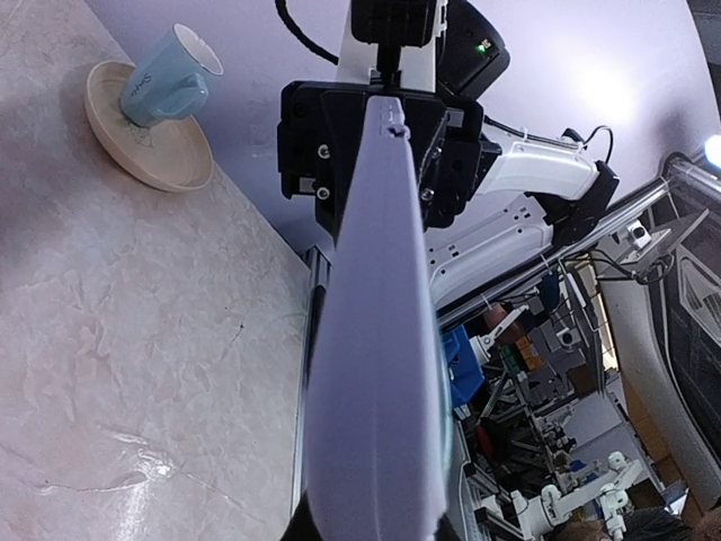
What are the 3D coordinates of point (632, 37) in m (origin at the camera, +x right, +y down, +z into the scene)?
(0.494, -0.426, 0.520)

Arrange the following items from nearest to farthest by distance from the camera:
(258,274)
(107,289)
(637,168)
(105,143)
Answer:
(107,289)
(105,143)
(258,274)
(637,168)

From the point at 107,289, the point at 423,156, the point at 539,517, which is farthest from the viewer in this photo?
the point at 539,517

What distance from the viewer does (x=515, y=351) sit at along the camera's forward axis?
12.804ft

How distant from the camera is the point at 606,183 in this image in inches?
15.90

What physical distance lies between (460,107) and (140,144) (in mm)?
364

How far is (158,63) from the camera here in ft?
1.128

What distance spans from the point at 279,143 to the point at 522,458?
11.879 ft

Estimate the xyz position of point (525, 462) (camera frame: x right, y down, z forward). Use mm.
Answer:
(1435, 1674, 3013)

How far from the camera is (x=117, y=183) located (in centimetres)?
33.0

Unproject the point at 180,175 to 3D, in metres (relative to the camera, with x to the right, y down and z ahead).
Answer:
(-0.215, -0.114, 0.433)

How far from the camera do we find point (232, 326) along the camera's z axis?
0.390 meters

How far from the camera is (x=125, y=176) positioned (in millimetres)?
346

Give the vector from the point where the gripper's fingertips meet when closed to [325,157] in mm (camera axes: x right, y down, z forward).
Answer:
(-19, -105, 90)

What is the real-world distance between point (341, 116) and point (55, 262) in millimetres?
231

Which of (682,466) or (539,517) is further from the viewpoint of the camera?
(682,466)

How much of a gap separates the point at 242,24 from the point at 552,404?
381.8cm

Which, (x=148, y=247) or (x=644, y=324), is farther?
(x=644, y=324)

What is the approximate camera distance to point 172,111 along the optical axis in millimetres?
373

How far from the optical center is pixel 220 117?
587 mm

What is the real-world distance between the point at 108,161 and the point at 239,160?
0.309m

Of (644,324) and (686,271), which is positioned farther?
(644,324)

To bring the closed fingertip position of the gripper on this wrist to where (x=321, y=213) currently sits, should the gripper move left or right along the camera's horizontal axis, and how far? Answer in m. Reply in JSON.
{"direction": "left", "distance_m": 0.020}

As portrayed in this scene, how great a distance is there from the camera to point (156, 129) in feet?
1.404

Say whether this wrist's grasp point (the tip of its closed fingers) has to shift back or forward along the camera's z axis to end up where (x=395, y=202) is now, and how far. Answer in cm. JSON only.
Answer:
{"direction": "back", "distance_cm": 2.6}

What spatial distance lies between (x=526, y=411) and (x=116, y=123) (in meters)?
3.761

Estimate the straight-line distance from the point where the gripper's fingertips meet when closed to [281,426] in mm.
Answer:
303
